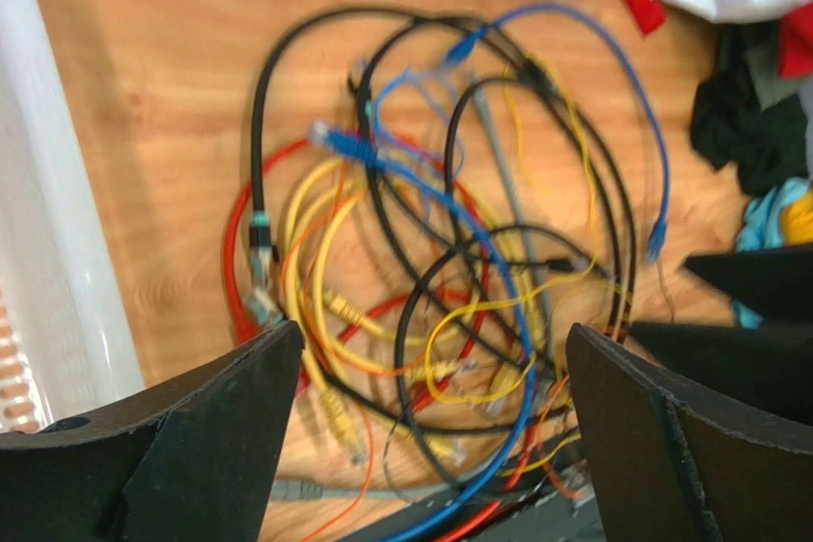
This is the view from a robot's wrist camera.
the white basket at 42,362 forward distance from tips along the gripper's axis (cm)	3
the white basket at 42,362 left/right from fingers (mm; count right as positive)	-189
